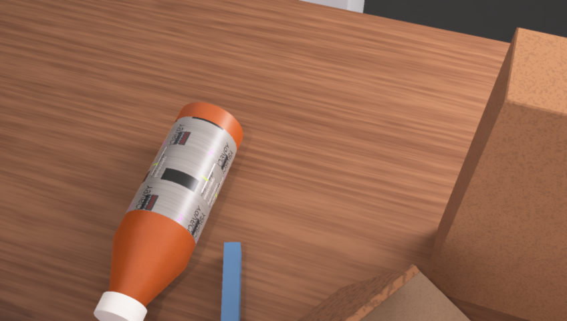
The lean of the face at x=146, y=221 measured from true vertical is 88°.
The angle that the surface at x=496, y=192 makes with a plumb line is 0°.
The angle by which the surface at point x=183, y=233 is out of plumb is 35°.
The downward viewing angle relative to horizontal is 53°.
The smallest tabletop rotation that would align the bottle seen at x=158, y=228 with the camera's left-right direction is 73°.
